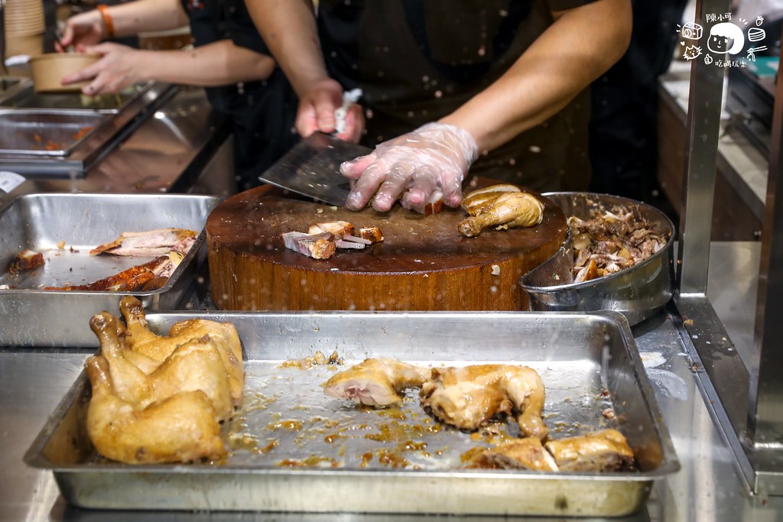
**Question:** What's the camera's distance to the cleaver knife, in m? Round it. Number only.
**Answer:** 1.6

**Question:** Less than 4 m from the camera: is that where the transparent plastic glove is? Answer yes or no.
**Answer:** Yes

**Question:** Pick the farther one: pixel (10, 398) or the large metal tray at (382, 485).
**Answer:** pixel (10, 398)

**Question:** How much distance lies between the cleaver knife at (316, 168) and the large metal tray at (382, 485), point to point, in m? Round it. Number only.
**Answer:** 0.6

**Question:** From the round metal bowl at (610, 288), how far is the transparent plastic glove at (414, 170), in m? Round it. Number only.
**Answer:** 0.3

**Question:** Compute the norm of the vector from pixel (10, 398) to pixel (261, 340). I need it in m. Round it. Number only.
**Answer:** 0.3

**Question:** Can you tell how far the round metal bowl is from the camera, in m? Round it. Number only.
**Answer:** 1.4

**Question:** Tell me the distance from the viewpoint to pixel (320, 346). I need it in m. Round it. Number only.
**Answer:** 1.4

